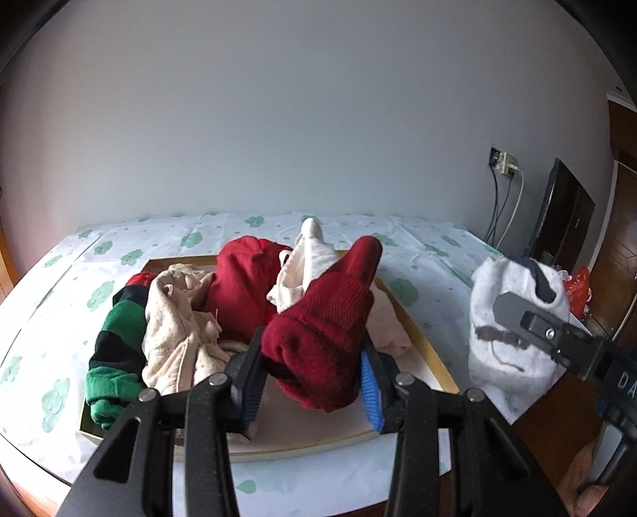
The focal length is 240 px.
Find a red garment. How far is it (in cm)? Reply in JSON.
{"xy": [313, 343], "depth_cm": 8.9}
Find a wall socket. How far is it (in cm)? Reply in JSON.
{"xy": [501, 160], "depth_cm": 58.3}
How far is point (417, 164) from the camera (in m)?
0.57
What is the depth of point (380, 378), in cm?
7.4
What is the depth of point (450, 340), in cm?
24.4
